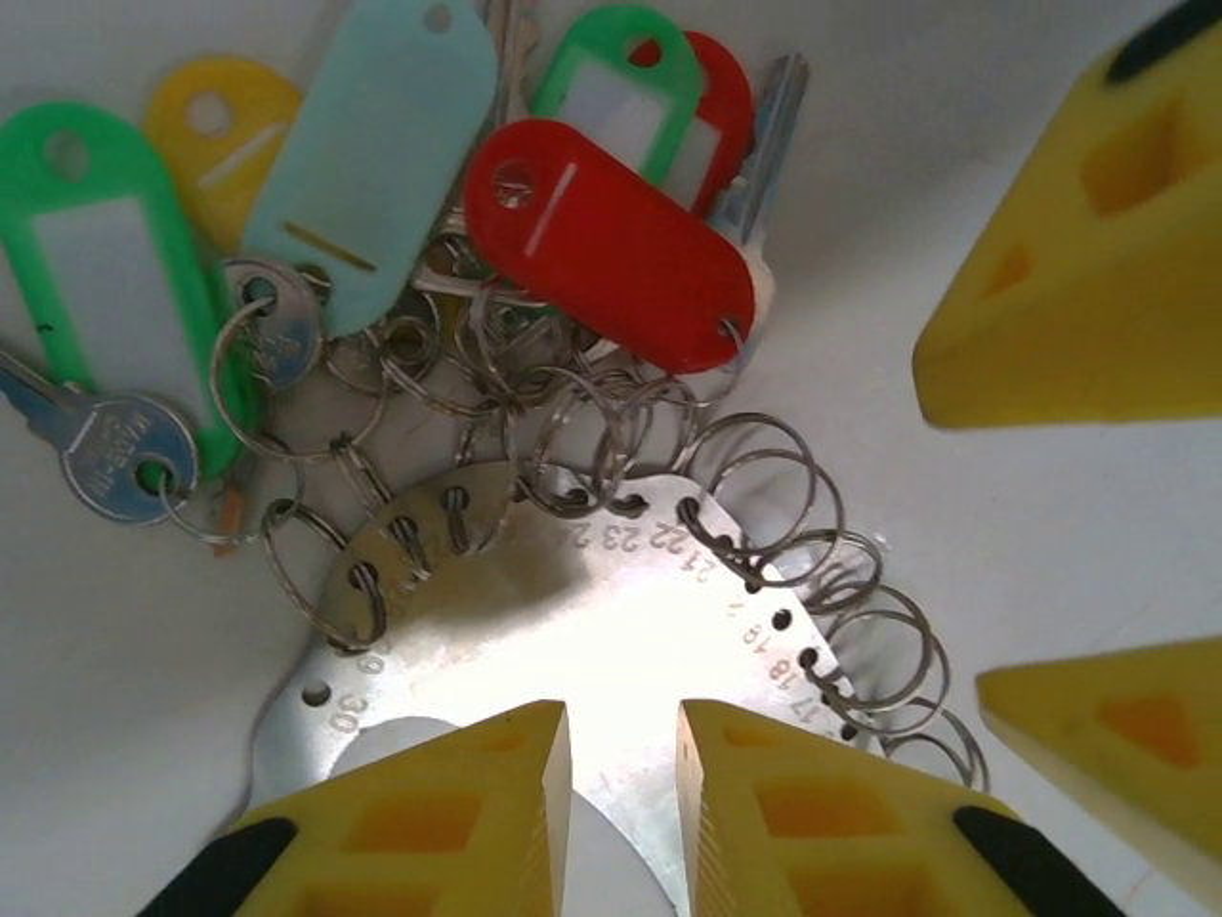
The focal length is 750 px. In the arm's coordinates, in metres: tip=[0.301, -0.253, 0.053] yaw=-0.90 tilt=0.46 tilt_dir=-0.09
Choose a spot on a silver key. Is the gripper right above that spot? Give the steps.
Silver key: pixel (111, 440)
Going straight down, the gripper lands at: (559, 645)
Offset right in the picture ≈ -0.061 m
Offset up in the picture ≈ 0.037 m
Picture right, in the arm's axes = (cos(yaw), sin(yaw)) = (cos(-0.90), sin(-0.90)) = (0.622, -0.783)
Picture up, in the arm's axes = (-sin(yaw), cos(yaw)) = (0.783, 0.622)
Move = offset right · picture right + offset up · picture up = -0.061 · (0.622, -0.783) + 0.037 · (0.783, 0.622) = (-0.009, 0.071) m
New position = tip + move = (0.301, -0.253) + (-0.009, 0.071) = (0.292, -0.182) m
Distance to move = √((-0.009)² + 0.071²) = 0.072 m
Lined up (within 0.02 m)? 0.072 ≥ 0.02, so no
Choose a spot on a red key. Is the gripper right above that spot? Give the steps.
Red key: pixel (562, 218)
Going straight down, the gripper lands at: (559, 645)
Offset right in the picture ≈ -0.002 m
Offset up in the picture ≈ 0.065 m
Picture right, in the arm's axes = (cos(yaw), sin(yaw)) = (cos(-0.90), sin(-0.90)) = (0.622, -0.783)
Picture up, in the arm's axes = (-sin(yaw), cos(yaw)) = (0.783, 0.622)
Move = offset right · picture right + offset up · picture up = -0.002 · (0.622, -0.783) + 0.065 · (0.783, 0.622) = (0.050, 0.042) m
New position = tip + move = (0.301, -0.253) + (0.050, 0.042) = (0.351, -0.211) m
Distance to move = √(0.050² + 0.042²) = 0.065 m
Lined up (within 0.02 m)? 0.065 ≥ 0.02, so no
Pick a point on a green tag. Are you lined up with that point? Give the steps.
Green tag: pixel (125, 306)
Going straight down, the gripper lands at: (559, 645)
Offset right in the picture ≈ -0.058 m
Offset up in the picture ≈ 0.055 m
Picture right, in the arm's axes = (cos(yaw), sin(yaw)) = (cos(-0.90), sin(-0.90)) = (0.622, -0.783)
Picture up, in the arm's axes = (-sin(yaw), cos(yaw)) = (0.783, 0.622)
Move = offset right · picture right + offset up · picture up = -0.058 · (0.622, -0.783) + 0.055 · (0.783, 0.622) = (0.007, 0.080) m
New position = tip + move = (0.301, -0.253) + (0.007, 0.080) = (0.308, -0.173) m
Distance to move = √(0.007² + 0.080²) = 0.080 m
Lined up (within 0.02 m)? 0.080 ≥ 0.02, so no
